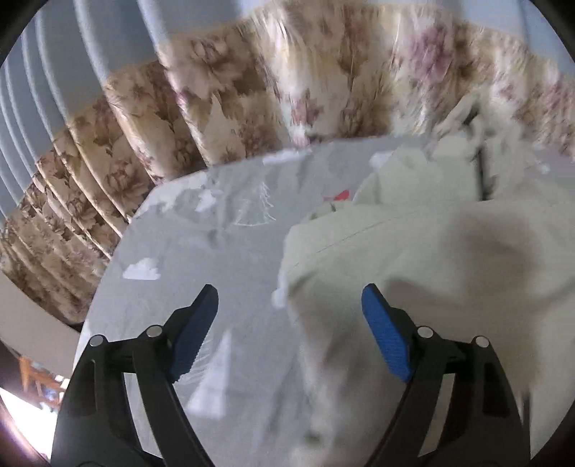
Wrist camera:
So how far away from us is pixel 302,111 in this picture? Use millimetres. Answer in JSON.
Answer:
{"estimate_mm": 304}
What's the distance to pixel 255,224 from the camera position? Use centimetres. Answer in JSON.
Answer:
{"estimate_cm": 24.5}
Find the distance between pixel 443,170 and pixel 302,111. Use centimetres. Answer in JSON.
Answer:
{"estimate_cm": 22.9}
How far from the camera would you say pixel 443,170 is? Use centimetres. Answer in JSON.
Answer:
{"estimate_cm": 15.4}
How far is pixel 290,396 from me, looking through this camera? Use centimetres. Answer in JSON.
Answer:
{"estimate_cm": 12.2}
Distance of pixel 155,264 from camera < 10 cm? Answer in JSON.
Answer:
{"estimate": false}
